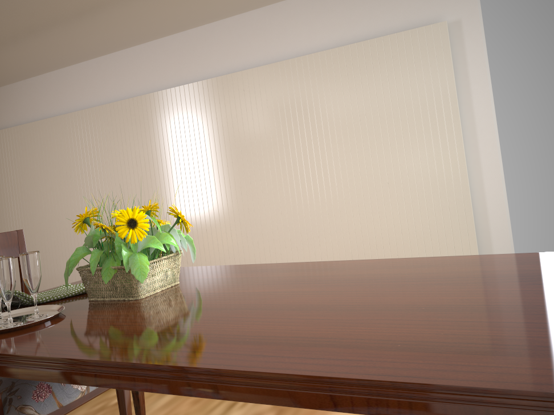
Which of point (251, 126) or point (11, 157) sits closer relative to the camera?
point (251, 126)

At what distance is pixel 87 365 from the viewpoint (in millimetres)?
813

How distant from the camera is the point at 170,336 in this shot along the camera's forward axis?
0.88m

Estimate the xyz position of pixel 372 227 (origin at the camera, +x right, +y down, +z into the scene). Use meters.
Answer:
(0.72, 0.15, 3.85)

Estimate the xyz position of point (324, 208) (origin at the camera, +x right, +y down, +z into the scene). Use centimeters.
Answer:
(38, 0, 400)

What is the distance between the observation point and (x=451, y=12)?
3.48 meters

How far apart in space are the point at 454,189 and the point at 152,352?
3.12 m

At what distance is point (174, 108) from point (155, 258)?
3436 mm

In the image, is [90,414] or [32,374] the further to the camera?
[90,414]

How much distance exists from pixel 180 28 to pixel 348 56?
1.61 metres

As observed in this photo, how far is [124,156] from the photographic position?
4.88 meters

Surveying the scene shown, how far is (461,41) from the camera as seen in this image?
137 inches

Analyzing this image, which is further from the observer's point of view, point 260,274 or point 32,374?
point 260,274

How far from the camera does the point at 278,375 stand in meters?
0.65

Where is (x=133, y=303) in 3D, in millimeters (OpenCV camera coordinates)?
(-331, 220, 1176)

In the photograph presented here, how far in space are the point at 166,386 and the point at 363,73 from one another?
132 inches

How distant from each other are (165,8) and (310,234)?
7.02 ft

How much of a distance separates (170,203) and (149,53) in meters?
1.45

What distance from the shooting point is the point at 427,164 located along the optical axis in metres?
3.61

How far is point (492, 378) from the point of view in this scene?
0.56 metres

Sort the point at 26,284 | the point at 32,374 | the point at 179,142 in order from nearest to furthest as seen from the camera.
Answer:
the point at 32,374
the point at 26,284
the point at 179,142

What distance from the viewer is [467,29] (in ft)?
11.3

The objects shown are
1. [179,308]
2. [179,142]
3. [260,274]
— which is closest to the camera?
[179,308]
